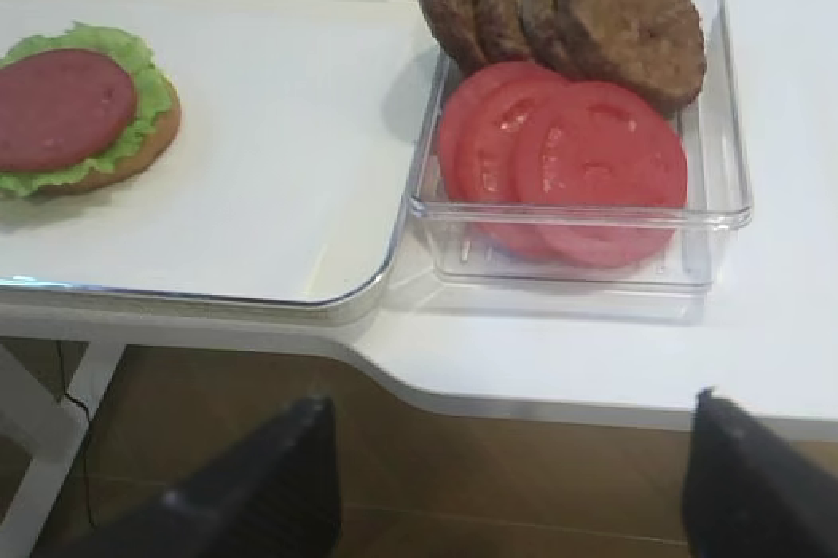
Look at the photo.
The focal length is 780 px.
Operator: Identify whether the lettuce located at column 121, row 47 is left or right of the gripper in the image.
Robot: My answer: left.
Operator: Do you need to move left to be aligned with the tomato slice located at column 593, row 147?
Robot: no
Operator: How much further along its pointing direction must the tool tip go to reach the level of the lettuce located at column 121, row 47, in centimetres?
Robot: About 32.1 cm.
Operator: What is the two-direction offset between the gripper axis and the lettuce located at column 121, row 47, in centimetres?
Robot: It's 20.0 cm left and 3.8 cm up.
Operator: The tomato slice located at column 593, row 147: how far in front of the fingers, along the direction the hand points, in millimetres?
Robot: About 230 mm along the axis.
